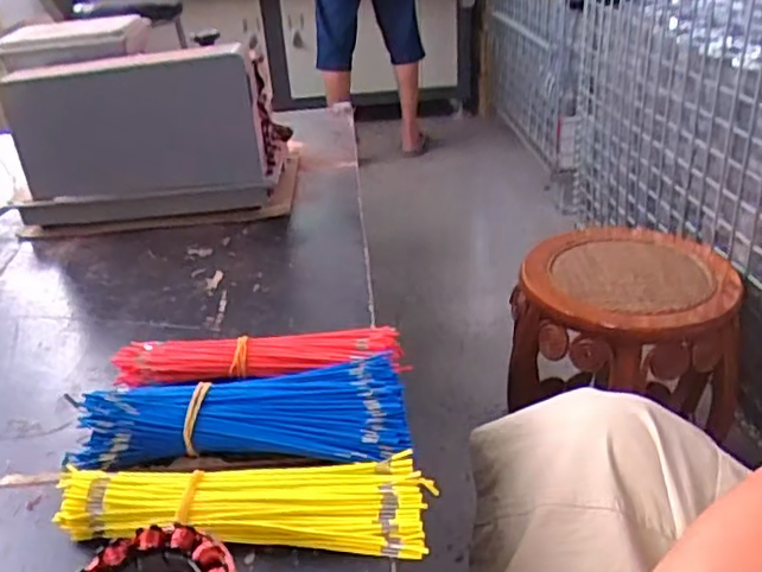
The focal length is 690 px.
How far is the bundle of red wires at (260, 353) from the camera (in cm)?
59.9
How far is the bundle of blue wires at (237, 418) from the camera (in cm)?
53.0
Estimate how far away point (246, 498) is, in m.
0.451
